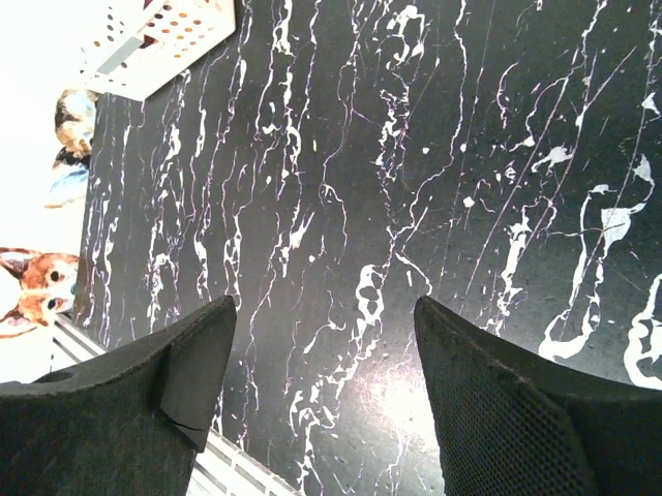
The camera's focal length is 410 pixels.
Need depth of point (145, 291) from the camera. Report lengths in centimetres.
50.6

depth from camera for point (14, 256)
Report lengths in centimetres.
62.3

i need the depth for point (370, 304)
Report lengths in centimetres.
30.3

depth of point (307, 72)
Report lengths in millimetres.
351

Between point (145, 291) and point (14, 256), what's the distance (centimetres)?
28.8

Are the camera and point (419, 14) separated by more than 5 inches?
Yep.

